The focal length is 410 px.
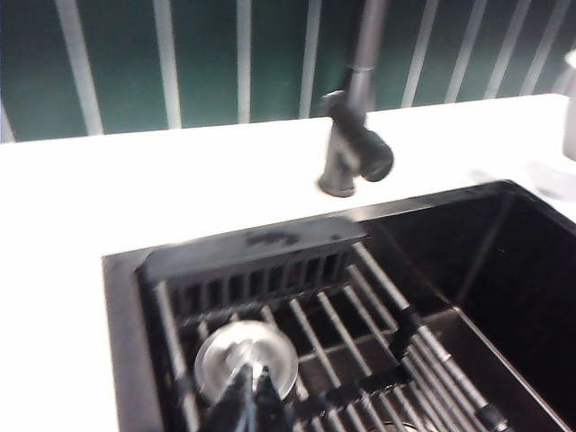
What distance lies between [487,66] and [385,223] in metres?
0.31

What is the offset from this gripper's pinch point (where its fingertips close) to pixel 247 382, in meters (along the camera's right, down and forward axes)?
(-0.001, -0.003, -0.008)

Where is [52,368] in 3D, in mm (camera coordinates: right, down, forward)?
(-159, 99, 268)

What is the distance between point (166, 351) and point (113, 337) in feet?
0.13

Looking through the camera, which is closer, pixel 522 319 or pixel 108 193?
pixel 108 193

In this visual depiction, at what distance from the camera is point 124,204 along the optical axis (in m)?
0.42

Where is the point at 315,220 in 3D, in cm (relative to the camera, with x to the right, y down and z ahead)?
(2.0, 0.3, 42.2)

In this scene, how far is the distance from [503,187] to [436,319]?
21.1cm

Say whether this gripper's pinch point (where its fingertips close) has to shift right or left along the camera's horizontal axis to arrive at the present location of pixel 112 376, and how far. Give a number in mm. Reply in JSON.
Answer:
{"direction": "left", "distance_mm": 109}

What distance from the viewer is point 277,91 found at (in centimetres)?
46.7

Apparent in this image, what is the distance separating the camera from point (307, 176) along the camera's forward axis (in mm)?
499

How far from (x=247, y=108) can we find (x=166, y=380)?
0.30m

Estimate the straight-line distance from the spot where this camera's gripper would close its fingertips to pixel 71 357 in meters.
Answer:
0.24

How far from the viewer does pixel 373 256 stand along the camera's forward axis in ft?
1.56

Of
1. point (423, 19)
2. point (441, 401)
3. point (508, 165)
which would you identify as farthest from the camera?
point (508, 165)

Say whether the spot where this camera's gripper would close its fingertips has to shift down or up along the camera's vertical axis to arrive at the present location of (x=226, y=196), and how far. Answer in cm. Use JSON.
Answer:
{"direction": "up", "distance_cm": 6.0}

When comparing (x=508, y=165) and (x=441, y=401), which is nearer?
(x=441, y=401)

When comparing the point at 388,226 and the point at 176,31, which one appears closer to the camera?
the point at 176,31

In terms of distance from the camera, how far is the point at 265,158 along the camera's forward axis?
49.8 cm

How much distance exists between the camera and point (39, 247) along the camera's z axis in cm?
35.7

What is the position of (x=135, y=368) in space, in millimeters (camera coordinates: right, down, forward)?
(-106, 101, 272)

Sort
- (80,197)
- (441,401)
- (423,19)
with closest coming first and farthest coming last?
(441,401)
(80,197)
(423,19)

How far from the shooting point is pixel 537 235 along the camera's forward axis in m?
0.49

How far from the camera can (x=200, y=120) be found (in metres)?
0.45

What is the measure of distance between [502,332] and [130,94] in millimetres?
540

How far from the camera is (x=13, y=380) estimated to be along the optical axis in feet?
0.85

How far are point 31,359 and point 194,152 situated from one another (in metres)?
0.26
